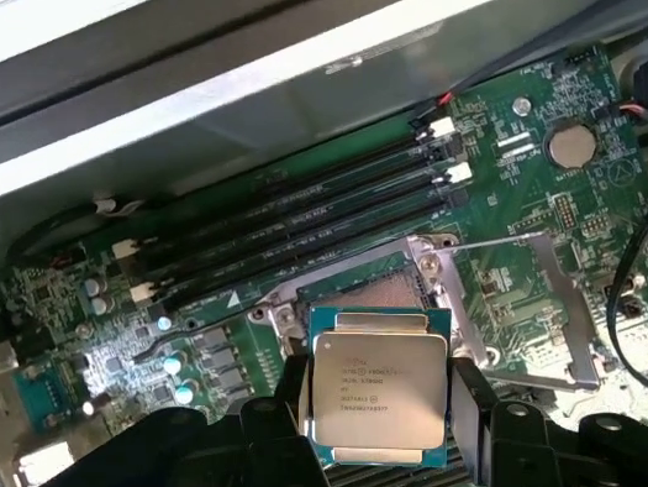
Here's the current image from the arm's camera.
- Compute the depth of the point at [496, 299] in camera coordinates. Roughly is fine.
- 23 centimetres.
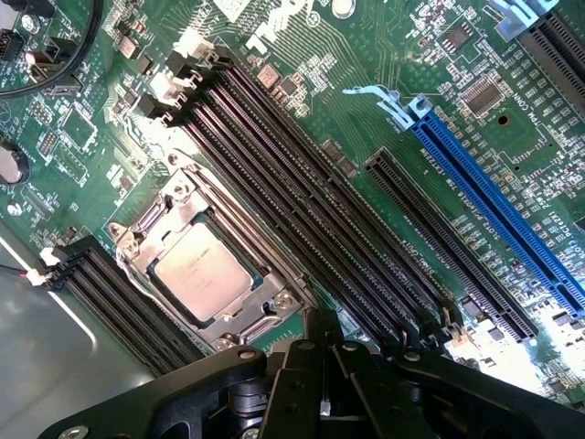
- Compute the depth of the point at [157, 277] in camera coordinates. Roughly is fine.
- 19 centimetres.
